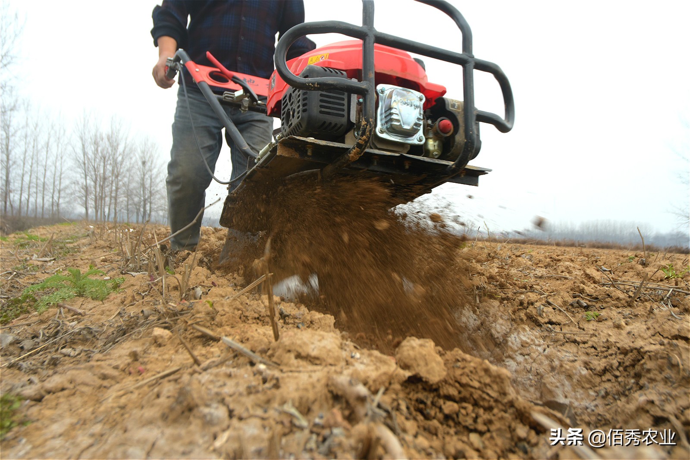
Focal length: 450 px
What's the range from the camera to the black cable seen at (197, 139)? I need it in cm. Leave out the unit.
169.8
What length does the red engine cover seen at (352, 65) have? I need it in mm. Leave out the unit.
478
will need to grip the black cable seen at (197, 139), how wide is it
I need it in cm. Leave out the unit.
0.5
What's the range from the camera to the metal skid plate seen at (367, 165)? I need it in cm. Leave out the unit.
113.3
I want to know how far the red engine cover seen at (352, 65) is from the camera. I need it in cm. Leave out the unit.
124.0
